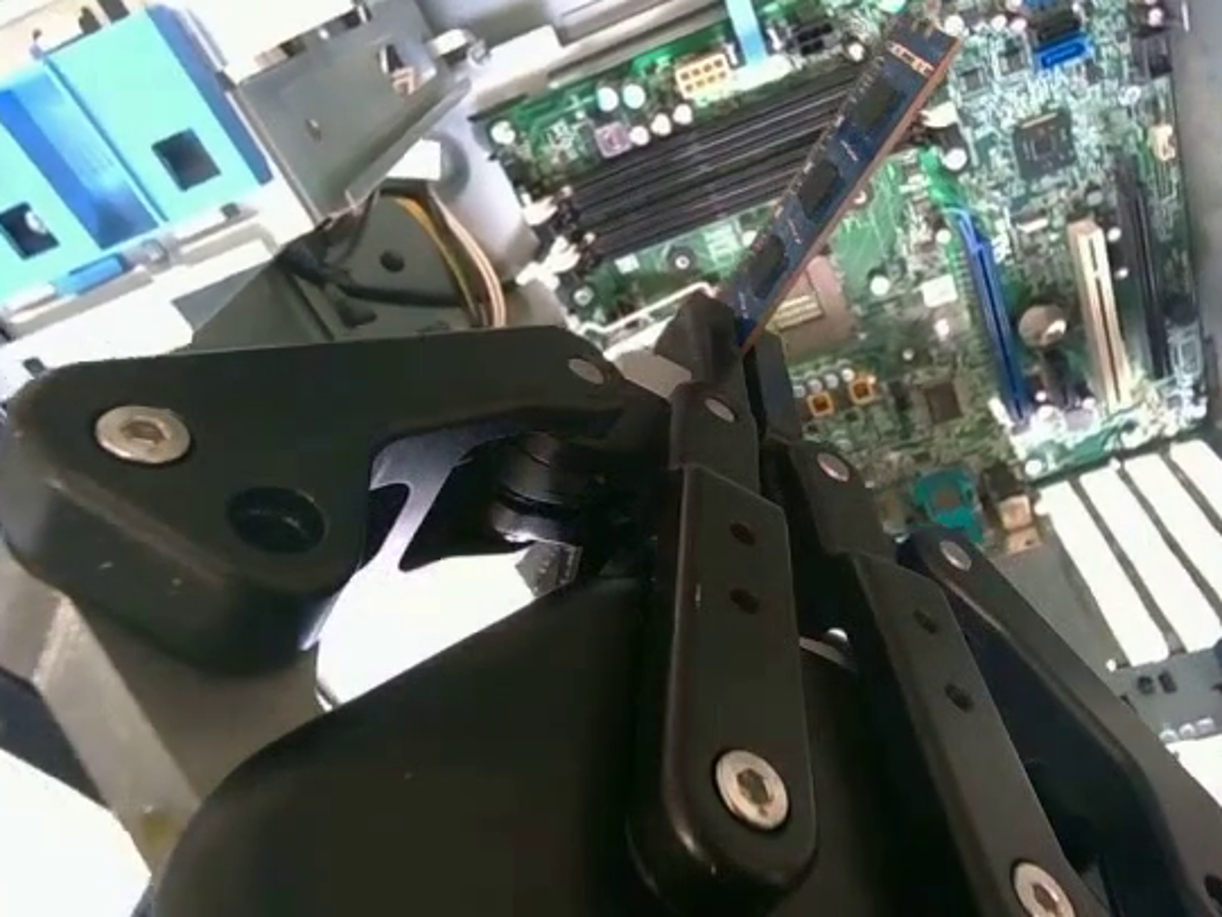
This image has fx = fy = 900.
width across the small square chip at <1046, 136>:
1 in
